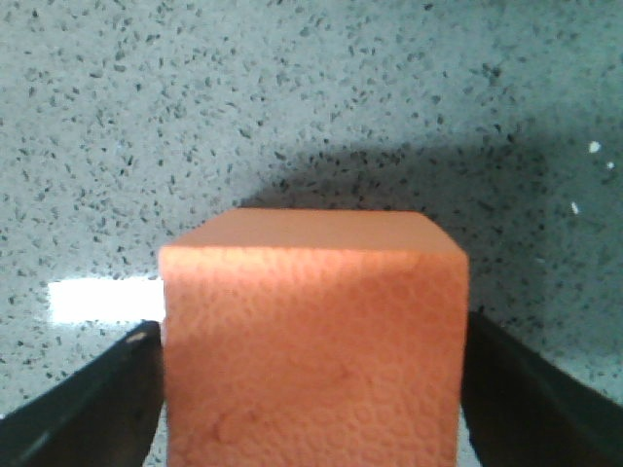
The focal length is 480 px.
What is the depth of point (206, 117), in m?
0.152
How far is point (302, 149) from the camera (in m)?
0.151
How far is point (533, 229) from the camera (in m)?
0.149
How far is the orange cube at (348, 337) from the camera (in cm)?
9.3
